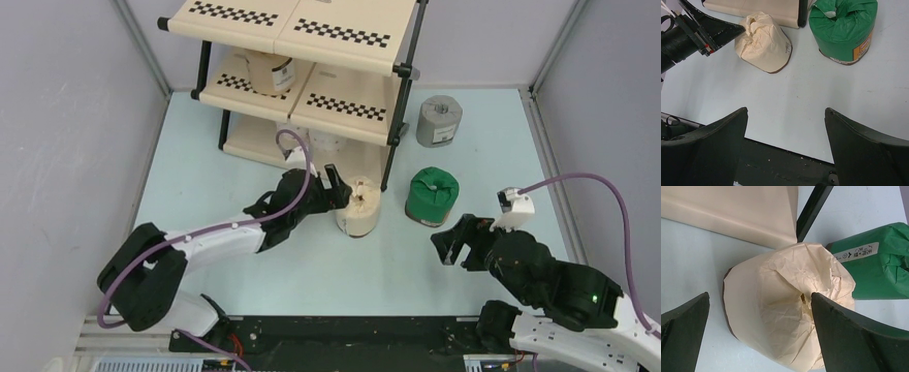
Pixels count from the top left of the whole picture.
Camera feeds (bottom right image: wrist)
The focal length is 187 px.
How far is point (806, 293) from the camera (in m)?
0.152
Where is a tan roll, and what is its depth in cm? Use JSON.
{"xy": [770, 316], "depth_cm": 14.6}
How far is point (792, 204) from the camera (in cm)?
28.7
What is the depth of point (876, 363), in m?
0.065
